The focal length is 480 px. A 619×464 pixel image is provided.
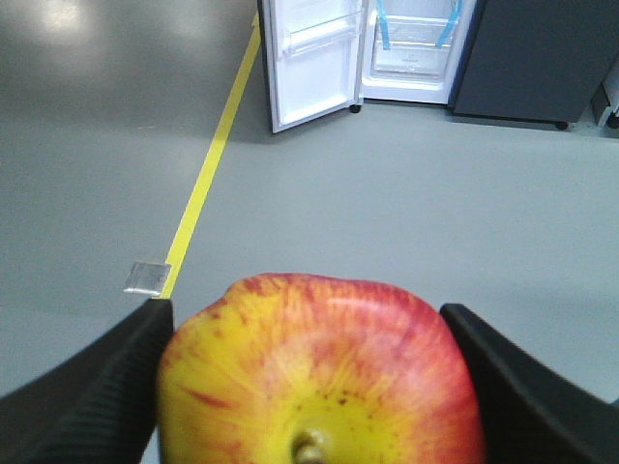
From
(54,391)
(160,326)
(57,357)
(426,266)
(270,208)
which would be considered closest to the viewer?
(54,391)

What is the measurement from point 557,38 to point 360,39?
0.661 m

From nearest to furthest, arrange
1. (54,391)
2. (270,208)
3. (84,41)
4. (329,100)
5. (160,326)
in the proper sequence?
(54,391) < (160,326) < (270,208) < (329,100) < (84,41)

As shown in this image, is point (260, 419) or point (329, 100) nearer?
point (260, 419)

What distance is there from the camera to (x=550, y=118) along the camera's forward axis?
1.872 metres

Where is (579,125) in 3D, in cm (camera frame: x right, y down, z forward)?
(108.5, -36.7, 192.1)

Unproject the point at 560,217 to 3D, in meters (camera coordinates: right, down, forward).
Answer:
(0.854, 0.001, 1.628)

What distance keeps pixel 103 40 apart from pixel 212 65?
604 millimetres

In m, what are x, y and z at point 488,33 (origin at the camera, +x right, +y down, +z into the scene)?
(0.616, -0.628, 1.639)

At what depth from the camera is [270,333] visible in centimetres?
9.5

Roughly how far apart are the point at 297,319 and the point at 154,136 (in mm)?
1939

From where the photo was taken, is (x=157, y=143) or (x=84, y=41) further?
(x=84, y=41)

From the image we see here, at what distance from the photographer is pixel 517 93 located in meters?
1.806

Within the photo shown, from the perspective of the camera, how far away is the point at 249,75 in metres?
2.147

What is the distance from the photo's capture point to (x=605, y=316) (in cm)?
139.8

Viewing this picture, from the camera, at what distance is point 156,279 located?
1489 mm

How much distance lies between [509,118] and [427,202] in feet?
1.932

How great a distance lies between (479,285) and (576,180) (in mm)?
625

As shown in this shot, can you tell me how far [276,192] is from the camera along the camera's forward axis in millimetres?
1708

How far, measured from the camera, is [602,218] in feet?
5.330

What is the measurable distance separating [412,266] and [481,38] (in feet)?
2.736

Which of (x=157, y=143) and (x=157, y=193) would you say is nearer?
(x=157, y=193)

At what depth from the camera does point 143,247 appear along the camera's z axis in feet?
5.137
